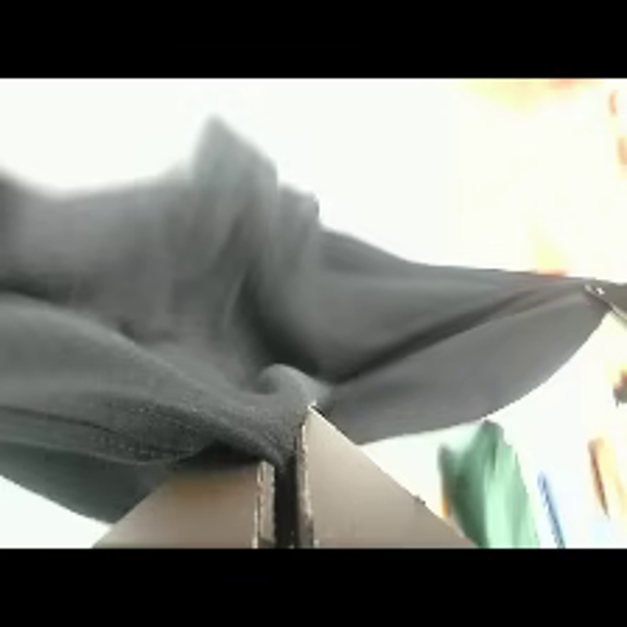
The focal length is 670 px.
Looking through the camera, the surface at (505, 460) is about 869 mm away.
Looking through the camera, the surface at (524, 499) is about 891 mm away.
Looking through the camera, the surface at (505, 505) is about 844 mm away.
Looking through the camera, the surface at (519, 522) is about 865 mm away.
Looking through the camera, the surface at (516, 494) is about 876 mm away.
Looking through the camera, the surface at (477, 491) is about 807 mm away.
